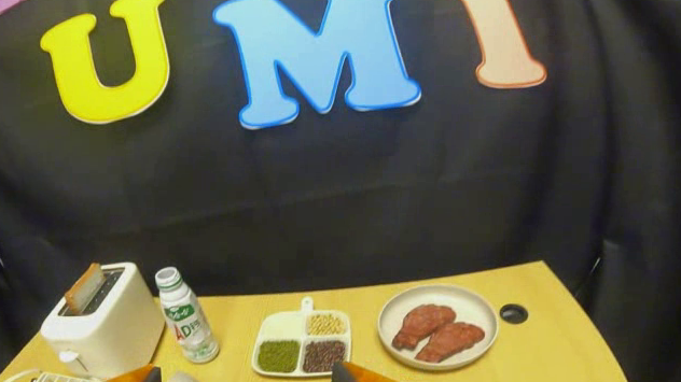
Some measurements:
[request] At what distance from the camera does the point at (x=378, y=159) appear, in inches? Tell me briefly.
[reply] The depth of the point at (x=378, y=159) is 26.7 inches.
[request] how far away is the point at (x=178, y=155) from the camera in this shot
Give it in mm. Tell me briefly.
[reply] The distance between the lens and the point at (x=178, y=155) is 631 millimeters.
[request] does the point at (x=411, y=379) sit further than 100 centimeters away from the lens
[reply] nope
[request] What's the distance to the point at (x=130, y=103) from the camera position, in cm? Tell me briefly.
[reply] Seen from the camera, the point at (x=130, y=103) lies at a depth of 58.1 centimeters.
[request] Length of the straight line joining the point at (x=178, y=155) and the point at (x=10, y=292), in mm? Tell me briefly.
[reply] The distance of the point at (x=178, y=155) from the point at (x=10, y=292) is about 748 millimeters.
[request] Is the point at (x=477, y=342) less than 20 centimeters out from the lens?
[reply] nope
